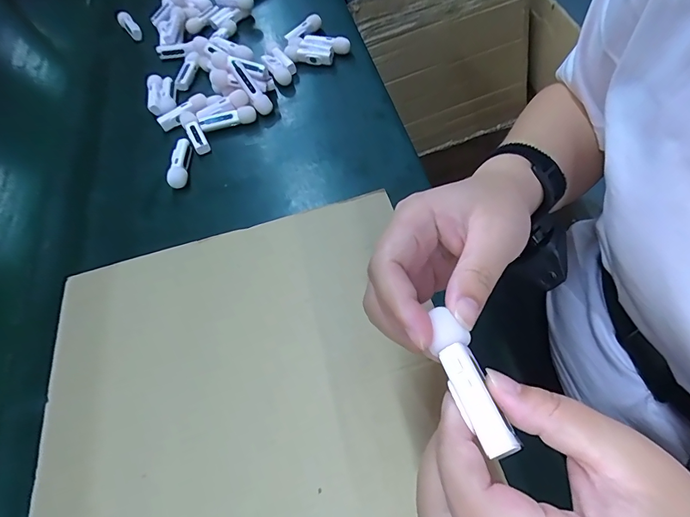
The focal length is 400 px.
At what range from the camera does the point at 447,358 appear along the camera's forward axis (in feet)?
0.558

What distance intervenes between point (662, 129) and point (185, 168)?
42.4 centimetres

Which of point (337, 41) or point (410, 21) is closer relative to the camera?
point (337, 41)

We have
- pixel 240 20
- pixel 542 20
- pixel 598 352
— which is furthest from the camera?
pixel 542 20

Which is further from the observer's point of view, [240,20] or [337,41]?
[240,20]

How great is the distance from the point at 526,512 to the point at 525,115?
327 mm

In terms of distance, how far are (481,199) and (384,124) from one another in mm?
281

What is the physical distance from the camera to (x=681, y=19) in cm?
19.8

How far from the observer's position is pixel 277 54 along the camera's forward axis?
53.0cm

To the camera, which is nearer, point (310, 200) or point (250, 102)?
point (310, 200)

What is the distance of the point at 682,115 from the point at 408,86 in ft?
1.765

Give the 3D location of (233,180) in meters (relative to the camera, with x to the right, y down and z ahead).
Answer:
(-0.119, -0.085, 0.442)

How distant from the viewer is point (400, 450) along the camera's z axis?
0.879 ft

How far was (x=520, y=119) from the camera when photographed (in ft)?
1.167

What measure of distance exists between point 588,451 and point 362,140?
0.376 meters

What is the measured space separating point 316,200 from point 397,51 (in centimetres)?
37.6

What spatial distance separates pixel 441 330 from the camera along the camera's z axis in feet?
0.577

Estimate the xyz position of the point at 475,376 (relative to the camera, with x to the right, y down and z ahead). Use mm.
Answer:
(54, 48, 161)

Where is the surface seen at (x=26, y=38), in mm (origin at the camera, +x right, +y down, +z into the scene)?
(-787, -548, 1049)

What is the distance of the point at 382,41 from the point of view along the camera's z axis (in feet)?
2.099

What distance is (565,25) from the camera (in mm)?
659

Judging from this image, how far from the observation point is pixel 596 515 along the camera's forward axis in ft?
0.427

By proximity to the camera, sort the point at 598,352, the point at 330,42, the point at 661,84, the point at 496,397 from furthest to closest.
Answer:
1. the point at 330,42
2. the point at 598,352
3. the point at 661,84
4. the point at 496,397
